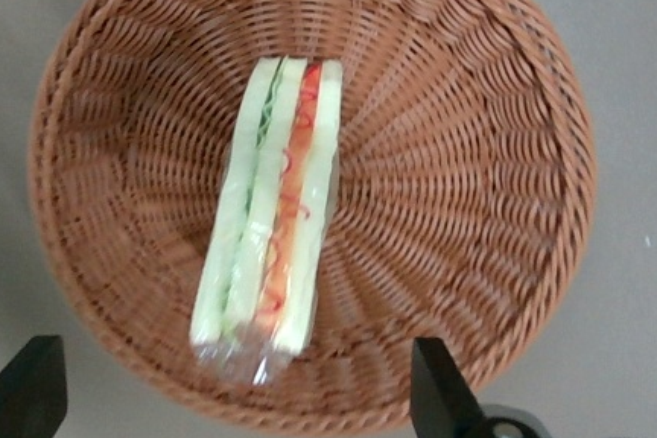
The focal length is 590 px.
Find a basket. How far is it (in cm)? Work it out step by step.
Pixel: (450, 119)
Opposite edges: (34, 202), (590, 133)
Size in pixels = sqrt((590 - 34)^2 + (202 - 133)^2) = 560 px
Physical size ≈ 28.9 cm
Depth = focal length * physical size / size in pixels = 590 * 28.9 / 560 = 30.4 cm
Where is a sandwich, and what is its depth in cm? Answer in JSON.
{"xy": [269, 216], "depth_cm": 26.8}
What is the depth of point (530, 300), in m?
0.312
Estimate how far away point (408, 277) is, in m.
0.355
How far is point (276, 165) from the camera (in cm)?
27.8
